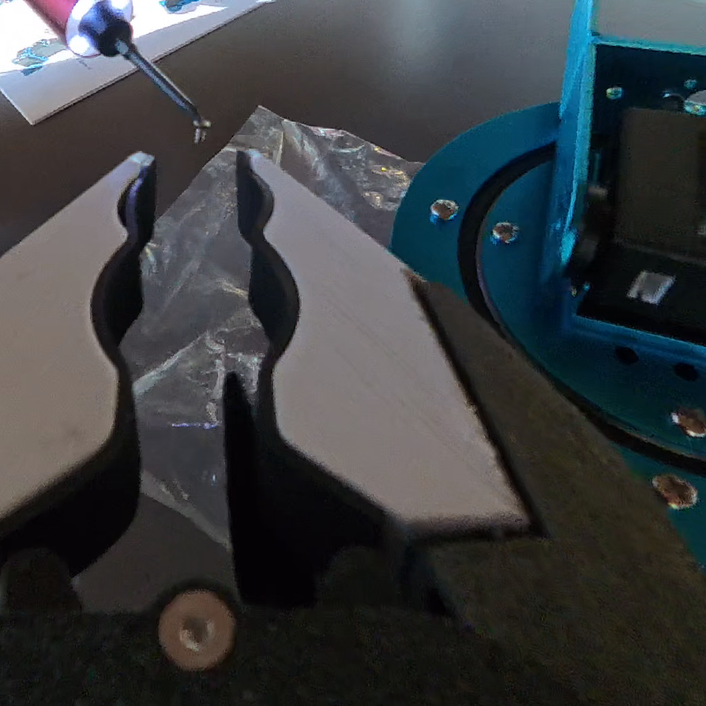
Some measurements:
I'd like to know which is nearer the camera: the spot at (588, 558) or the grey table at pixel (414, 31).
The spot at (588, 558).
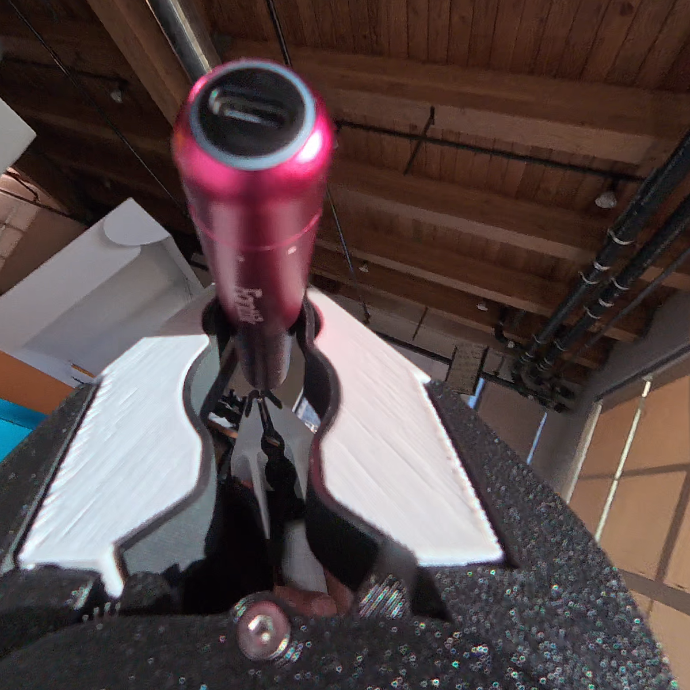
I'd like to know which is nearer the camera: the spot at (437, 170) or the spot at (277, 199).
The spot at (277, 199).
